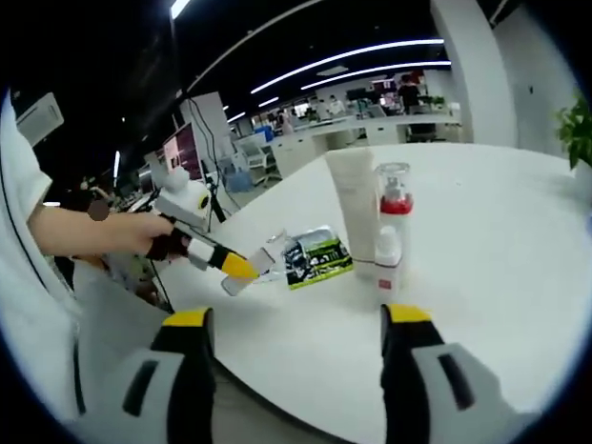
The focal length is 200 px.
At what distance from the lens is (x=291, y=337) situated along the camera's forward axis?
23.4cm

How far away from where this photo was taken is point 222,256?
239 mm

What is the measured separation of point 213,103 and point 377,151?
4.948 meters

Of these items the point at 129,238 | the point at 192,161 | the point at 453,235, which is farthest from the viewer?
the point at 192,161

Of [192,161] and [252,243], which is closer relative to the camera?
[252,243]

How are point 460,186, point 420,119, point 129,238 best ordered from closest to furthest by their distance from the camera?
point 129,238 → point 460,186 → point 420,119

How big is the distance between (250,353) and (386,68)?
630.3 centimetres

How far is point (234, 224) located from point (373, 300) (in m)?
0.492

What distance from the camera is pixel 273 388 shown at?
172mm

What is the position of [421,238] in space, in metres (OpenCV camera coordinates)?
(0.229, 0.031, 0.312)

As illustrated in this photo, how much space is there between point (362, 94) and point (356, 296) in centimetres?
538.3

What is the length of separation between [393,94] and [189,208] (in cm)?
510.4

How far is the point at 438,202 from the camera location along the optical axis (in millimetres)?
383

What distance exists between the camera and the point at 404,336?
68mm

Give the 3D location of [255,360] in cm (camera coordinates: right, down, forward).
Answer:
(-5.4, 18.2, 21.2)

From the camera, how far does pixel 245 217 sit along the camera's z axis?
0.643 meters

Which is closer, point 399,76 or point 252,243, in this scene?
point 252,243

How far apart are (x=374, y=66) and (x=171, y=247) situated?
6.192m

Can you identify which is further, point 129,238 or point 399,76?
point 399,76

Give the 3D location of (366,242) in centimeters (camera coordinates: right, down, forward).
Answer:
(9.5, 2.8, 25.7)

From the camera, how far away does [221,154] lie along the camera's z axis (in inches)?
154.96

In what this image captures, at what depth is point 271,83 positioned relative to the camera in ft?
14.592

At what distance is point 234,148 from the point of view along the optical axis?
3671 millimetres
